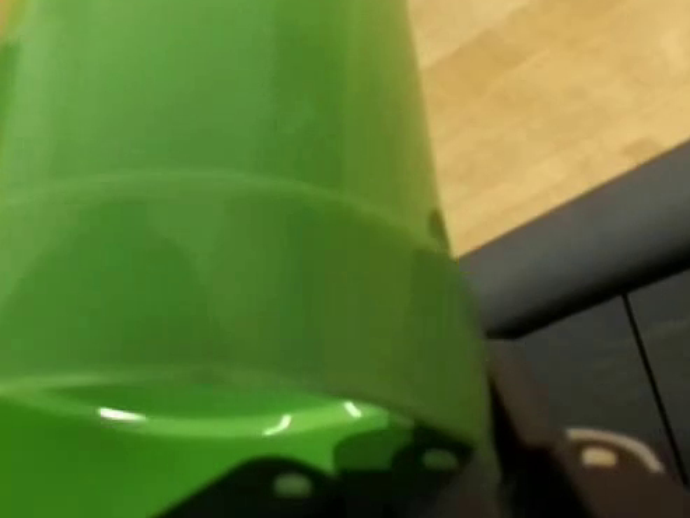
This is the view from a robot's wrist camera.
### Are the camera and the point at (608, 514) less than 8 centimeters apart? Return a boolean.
False

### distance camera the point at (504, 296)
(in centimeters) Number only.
260.2

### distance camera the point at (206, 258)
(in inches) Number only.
4.5

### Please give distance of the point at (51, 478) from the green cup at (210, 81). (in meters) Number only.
0.078

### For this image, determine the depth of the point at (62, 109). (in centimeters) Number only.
13.2

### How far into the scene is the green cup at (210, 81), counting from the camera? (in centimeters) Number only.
13.3

